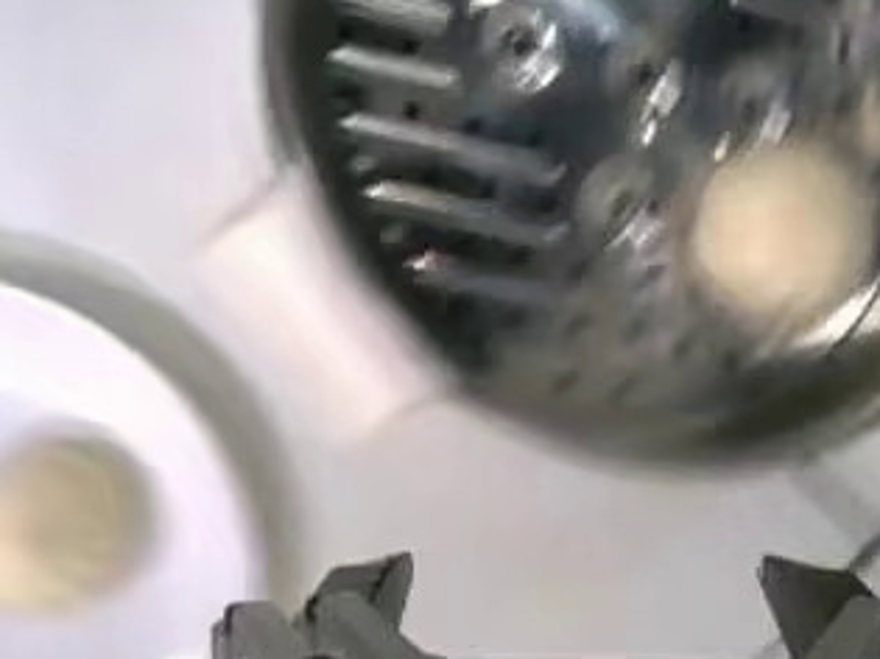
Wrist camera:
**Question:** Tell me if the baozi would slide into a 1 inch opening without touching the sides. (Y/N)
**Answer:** N

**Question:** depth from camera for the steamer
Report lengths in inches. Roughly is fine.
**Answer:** around 14 inches

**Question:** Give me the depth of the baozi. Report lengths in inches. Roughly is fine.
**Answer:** around 14 inches

